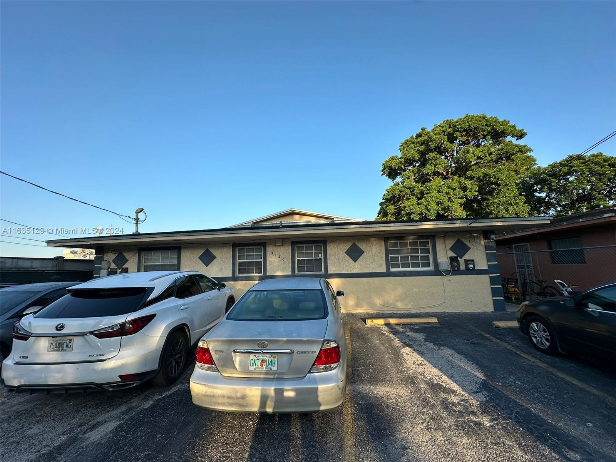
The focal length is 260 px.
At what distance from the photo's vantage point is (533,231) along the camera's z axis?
11406 mm

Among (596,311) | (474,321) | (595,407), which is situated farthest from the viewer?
(474,321)

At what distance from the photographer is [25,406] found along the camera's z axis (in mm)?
3449

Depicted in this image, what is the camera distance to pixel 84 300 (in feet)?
11.5

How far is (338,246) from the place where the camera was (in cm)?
888

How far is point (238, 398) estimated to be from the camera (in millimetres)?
2410

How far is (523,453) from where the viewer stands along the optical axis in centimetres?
231

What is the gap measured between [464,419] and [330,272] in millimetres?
6094

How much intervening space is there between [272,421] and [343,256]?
6.33 metres

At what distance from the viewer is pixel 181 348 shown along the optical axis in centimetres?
394

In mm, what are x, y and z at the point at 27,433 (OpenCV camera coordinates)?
(-3101, 2241, 2854)

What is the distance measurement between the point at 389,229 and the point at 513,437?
577 cm

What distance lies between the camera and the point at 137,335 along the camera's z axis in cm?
320

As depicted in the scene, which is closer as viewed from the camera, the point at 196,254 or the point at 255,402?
the point at 255,402

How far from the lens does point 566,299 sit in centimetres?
432

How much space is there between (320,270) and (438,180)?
12.9m

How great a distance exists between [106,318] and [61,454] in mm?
1270

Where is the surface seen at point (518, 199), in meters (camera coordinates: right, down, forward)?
(13.23, -2.00, 16.27)

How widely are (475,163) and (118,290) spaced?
20844mm

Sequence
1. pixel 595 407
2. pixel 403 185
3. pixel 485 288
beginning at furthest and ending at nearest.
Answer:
pixel 403 185 > pixel 485 288 > pixel 595 407

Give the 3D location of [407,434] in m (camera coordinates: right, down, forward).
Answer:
(1.00, 2.04, 2.59)

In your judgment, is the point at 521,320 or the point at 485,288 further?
the point at 485,288

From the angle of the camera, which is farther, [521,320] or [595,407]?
[521,320]
